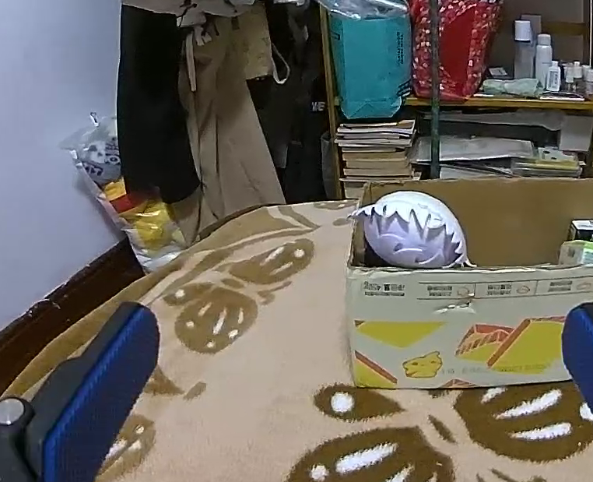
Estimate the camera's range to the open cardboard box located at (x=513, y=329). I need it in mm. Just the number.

296

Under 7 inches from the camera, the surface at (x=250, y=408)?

No

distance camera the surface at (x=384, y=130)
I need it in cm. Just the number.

112.1

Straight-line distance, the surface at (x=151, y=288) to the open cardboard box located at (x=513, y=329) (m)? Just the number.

0.416

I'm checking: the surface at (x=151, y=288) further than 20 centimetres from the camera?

Yes

